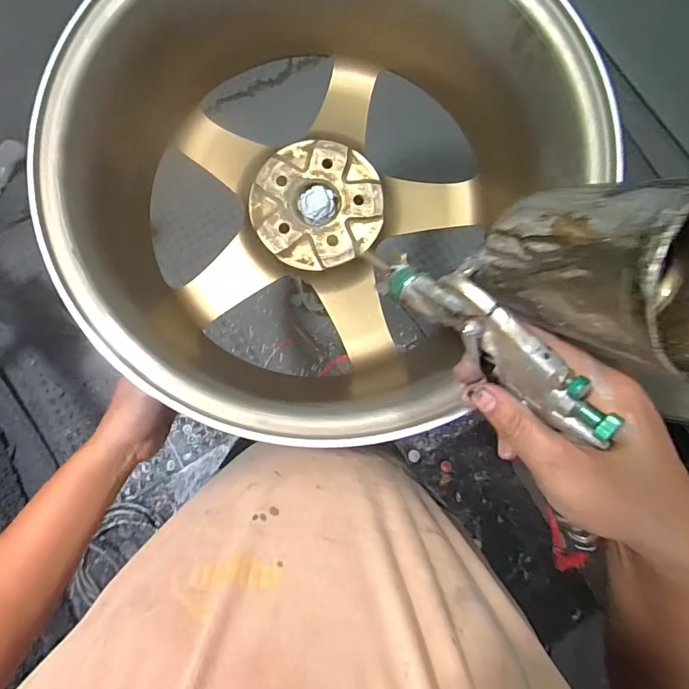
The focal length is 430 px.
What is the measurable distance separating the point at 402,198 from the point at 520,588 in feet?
4.640

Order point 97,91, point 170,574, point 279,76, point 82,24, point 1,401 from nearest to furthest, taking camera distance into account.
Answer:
point 170,574 < point 82,24 < point 97,91 < point 1,401 < point 279,76

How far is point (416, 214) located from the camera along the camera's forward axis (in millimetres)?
596

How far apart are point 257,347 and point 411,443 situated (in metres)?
0.585

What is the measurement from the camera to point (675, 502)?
25.3 centimetres

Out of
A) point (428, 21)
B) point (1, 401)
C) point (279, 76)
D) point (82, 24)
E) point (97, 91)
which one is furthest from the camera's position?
point (279, 76)

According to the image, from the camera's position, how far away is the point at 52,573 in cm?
38.8

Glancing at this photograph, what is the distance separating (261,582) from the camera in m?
0.284

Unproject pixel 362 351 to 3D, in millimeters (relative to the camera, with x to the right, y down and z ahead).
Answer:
(18, 4, 527)

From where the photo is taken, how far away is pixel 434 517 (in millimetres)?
393

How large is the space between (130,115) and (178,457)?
120.5cm

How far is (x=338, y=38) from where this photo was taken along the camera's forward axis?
1.574 feet

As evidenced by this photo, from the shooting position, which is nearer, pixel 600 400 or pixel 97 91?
pixel 600 400

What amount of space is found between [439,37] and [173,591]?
0.554 meters

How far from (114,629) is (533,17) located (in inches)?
21.67

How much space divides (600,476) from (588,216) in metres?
0.135

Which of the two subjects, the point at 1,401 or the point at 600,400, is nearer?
the point at 600,400

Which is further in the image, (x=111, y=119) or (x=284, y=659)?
(x=111, y=119)

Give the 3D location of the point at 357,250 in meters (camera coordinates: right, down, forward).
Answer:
(0.012, -0.114, 0.501)

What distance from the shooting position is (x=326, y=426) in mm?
346

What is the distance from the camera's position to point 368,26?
462mm

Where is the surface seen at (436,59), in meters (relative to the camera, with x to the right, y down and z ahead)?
(0.104, -0.330, 0.471)

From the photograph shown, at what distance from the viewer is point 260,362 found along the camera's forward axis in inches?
56.36
